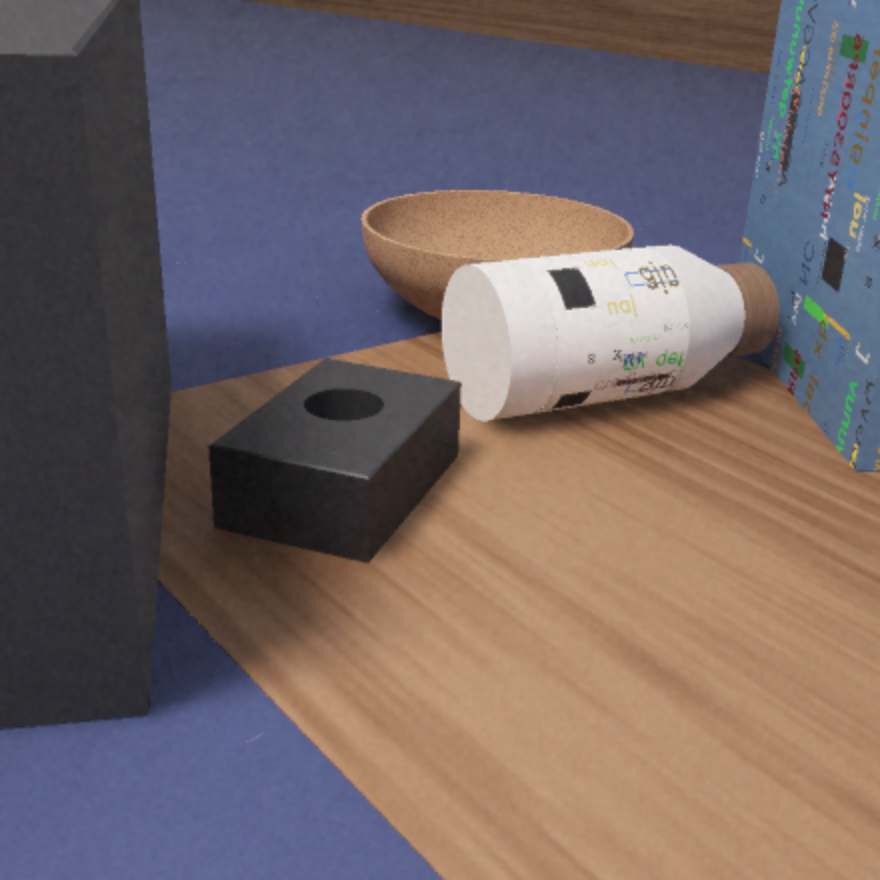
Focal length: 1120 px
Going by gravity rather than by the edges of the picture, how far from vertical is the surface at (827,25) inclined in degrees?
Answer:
0
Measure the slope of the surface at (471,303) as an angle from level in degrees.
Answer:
90
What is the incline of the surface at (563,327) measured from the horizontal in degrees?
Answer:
64
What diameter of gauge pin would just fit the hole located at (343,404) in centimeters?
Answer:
2.1
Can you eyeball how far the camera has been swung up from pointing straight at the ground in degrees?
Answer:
65
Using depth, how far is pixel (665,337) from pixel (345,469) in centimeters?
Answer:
12.2
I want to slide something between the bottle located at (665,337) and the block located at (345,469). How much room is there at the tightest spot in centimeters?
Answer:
1.6
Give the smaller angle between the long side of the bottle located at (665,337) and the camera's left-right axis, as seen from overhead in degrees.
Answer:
25
